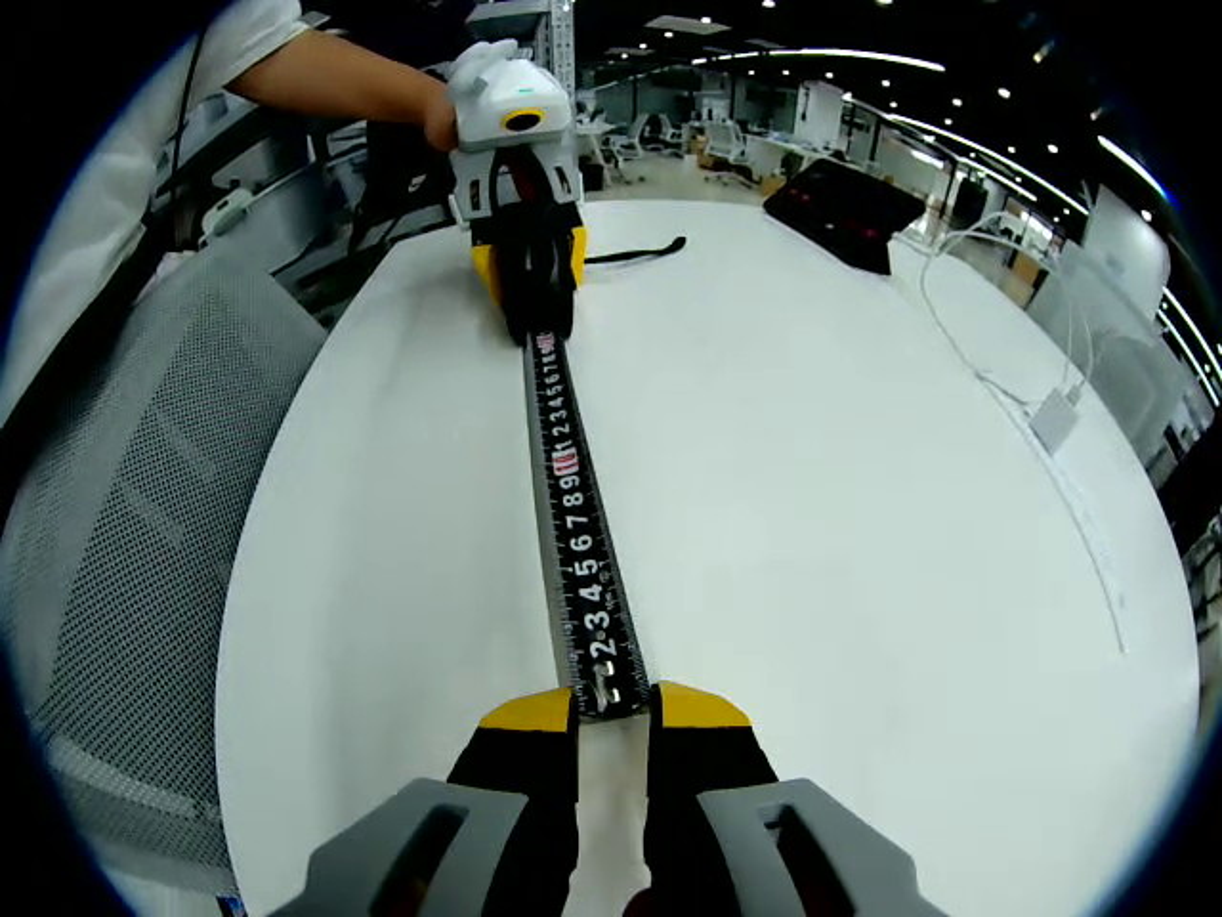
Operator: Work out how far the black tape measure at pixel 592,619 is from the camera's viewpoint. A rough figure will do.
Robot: roughly 13 centimeters
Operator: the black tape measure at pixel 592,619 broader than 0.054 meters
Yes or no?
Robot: no
